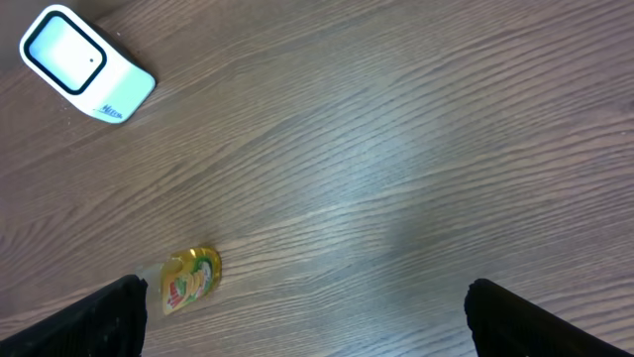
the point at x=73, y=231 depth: 18.4 in
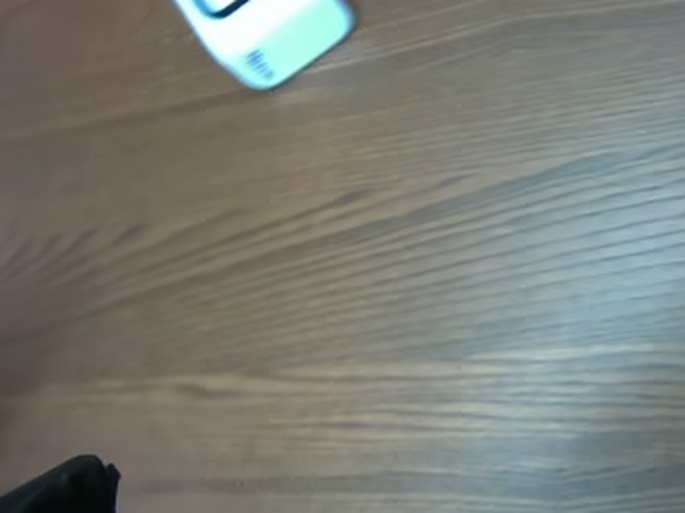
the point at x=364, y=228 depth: 17.8 in
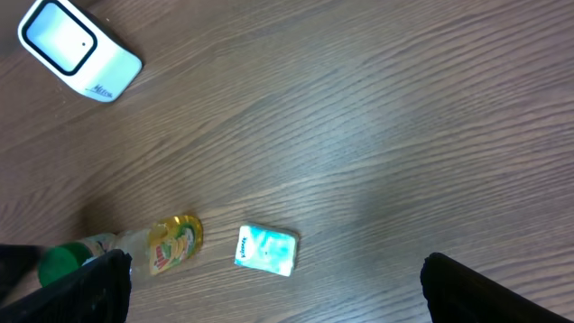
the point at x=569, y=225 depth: 12.7 in
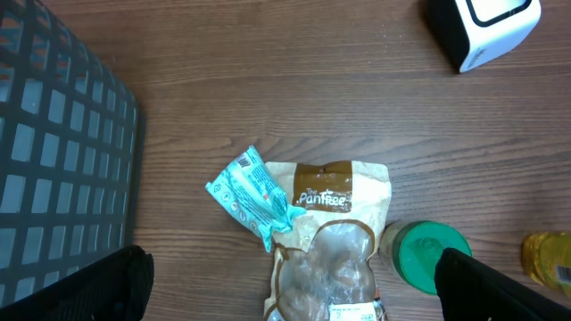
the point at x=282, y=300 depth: 12.6 in
